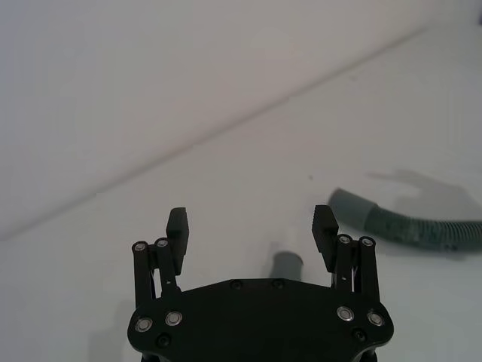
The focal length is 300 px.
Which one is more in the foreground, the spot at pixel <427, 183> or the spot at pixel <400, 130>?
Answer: the spot at pixel <427, 183>
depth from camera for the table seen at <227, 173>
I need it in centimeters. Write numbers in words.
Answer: thirty-eight centimetres
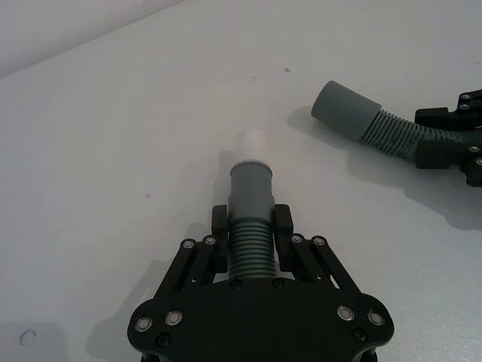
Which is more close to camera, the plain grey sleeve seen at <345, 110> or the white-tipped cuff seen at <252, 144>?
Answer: the white-tipped cuff
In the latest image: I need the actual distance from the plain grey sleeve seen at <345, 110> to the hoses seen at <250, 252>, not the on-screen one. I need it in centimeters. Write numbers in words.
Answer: thirteen centimetres
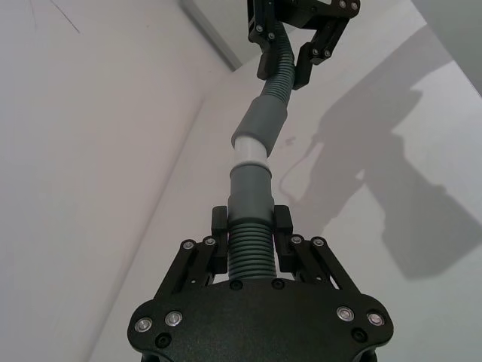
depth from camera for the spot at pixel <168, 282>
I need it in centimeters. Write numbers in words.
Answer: fourteen centimetres
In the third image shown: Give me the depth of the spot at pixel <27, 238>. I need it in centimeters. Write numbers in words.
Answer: forty-two centimetres
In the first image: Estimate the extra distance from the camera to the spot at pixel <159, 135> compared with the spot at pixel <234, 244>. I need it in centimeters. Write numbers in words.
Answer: fourteen centimetres
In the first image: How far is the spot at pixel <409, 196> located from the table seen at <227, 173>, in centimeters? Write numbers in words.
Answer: twenty-two centimetres
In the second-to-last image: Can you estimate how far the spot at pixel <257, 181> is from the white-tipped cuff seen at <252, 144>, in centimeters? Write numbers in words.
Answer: three centimetres
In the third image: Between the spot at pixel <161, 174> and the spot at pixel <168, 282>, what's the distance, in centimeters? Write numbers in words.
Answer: fifty-eight centimetres
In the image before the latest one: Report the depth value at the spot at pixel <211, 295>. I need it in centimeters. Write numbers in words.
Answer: ten centimetres
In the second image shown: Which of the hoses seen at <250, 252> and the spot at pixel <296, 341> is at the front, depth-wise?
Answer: the spot at pixel <296, 341>
